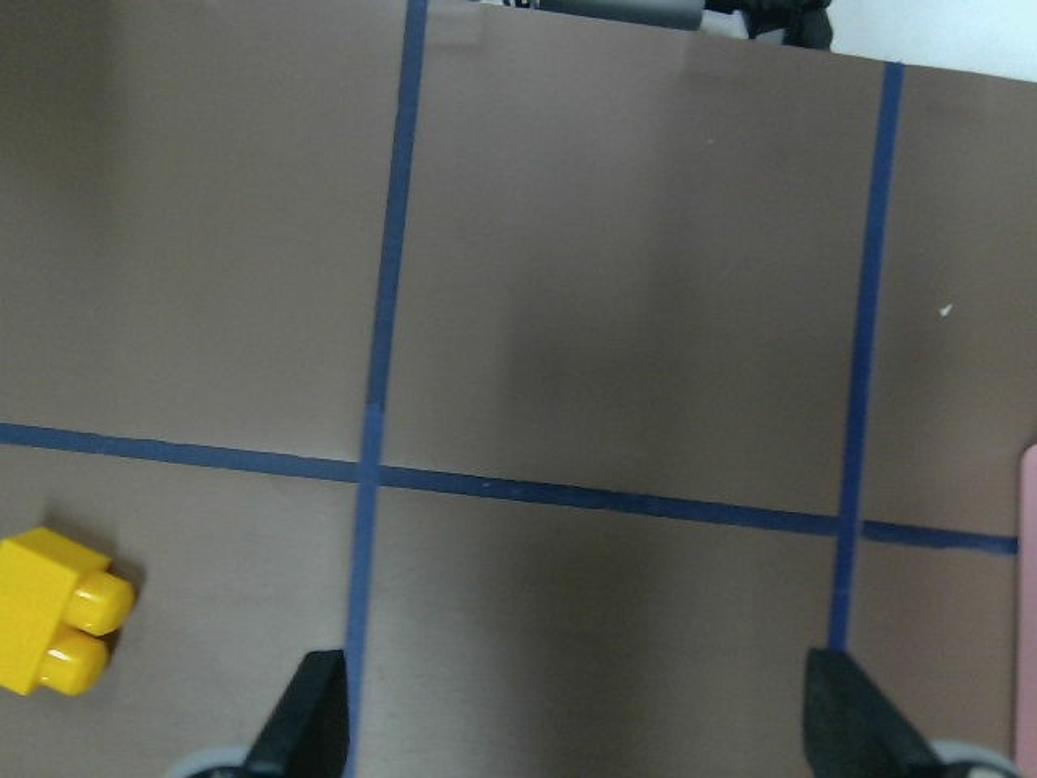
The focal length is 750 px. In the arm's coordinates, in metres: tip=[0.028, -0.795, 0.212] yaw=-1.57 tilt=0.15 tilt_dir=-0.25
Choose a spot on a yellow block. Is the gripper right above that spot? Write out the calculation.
Yellow block: pixel (57, 608)
Spot straight below the gripper: (535, 523)
Offset right in the picture ≈ -0.219 m
Offset up in the picture ≈ -0.030 m
Picture right, in the arm's axes = (cos(yaw), sin(yaw)) = (cos(-1.57), sin(-1.57)) = (0.001, -1.000)
Picture up, in the arm's axes = (-sin(yaw), cos(yaw)) = (1.000, 0.001)
Move = offset right * picture right + offset up * picture up = -0.219 * (0.001, -1.000) + (-0.030) * (1.000, 0.001) = (-0.030, 0.219) m
Goal = tip + move = (0.028, -0.795) + (-0.030, 0.219) = (-0.002, -0.576) m
Distance to move = sqrt((-0.030)^2 + 0.219^2) = 0.221 m
Lined up (within 0.02 m)? 0.221 >= 0.02, so no
